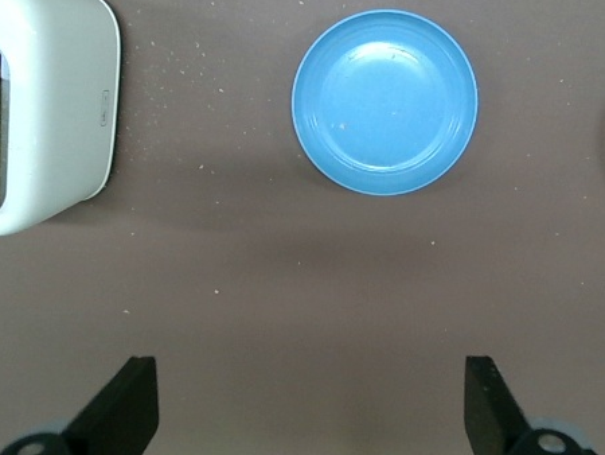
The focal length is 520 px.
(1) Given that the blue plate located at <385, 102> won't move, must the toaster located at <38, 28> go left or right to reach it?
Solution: Right
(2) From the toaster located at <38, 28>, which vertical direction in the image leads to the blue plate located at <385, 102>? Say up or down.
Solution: Down
